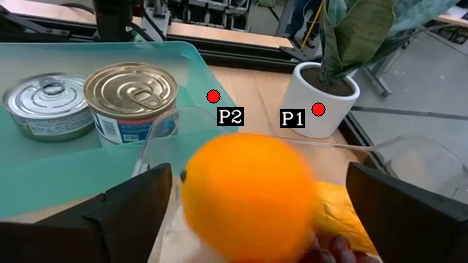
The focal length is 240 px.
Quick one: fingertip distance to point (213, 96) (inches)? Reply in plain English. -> 7.9 inches from the fingertips.
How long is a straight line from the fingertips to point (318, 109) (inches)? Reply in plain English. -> About 9.0 inches from point (318, 109).
